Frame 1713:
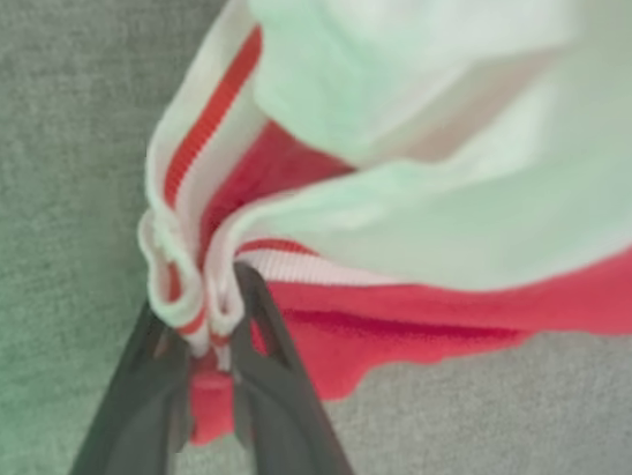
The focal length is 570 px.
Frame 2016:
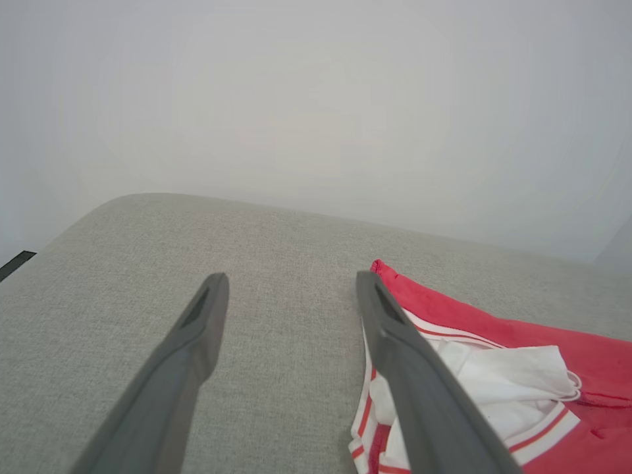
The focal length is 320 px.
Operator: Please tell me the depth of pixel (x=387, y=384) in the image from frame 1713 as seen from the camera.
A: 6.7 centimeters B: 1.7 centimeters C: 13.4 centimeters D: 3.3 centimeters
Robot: C
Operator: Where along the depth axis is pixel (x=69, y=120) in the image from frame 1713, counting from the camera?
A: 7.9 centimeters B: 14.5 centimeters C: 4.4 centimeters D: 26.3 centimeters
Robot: A
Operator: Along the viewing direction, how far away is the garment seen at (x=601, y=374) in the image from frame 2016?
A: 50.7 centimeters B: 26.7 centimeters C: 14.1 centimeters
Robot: B
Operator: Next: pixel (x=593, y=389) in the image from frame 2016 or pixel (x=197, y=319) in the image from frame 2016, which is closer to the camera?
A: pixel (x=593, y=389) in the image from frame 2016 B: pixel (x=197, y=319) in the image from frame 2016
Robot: B
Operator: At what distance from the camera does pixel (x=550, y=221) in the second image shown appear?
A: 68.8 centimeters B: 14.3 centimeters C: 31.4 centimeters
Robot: A
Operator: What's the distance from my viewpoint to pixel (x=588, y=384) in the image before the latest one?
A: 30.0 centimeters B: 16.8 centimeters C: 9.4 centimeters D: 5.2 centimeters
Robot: B
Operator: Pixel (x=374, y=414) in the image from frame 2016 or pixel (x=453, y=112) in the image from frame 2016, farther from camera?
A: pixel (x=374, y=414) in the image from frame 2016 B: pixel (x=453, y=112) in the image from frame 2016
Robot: B
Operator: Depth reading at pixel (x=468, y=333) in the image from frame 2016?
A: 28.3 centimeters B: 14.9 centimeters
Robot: A
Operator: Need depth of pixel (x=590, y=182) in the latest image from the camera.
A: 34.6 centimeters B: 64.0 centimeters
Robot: B
